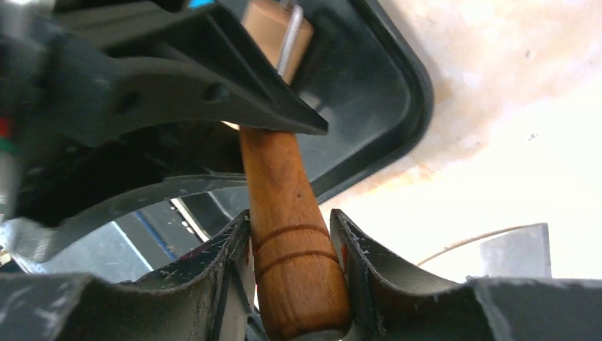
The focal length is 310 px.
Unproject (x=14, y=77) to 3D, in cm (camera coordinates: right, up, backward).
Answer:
(-5.7, 1.9, -6.2)

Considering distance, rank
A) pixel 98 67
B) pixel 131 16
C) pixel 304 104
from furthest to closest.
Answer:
pixel 304 104, pixel 131 16, pixel 98 67

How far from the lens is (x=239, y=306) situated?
0.318 ft

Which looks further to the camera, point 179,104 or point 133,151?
point 133,151

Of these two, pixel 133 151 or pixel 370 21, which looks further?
pixel 370 21

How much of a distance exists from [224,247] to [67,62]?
0.061m

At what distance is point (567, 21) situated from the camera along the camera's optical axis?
14.7 cm

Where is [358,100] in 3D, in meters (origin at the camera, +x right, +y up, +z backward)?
(0.038, 0.046, -0.207)

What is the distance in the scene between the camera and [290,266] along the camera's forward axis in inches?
3.82

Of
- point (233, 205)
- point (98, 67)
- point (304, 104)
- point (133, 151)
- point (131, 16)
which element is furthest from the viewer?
point (233, 205)

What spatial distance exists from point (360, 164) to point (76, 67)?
185 millimetres

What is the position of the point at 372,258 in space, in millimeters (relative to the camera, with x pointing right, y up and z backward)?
(20, -25, -87)

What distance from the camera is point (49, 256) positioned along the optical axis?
0.096m

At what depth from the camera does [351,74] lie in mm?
203

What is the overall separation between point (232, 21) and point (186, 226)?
267 millimetres

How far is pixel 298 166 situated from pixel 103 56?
0.266ft

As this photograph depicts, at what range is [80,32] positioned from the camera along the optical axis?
2.55 inches

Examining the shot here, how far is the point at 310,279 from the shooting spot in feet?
0.310

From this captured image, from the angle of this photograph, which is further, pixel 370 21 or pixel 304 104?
pixel 370 21

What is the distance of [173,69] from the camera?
0.080 m

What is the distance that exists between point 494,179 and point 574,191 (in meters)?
0.039

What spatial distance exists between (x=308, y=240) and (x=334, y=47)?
5.65 inches

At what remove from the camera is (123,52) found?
7.5 cm
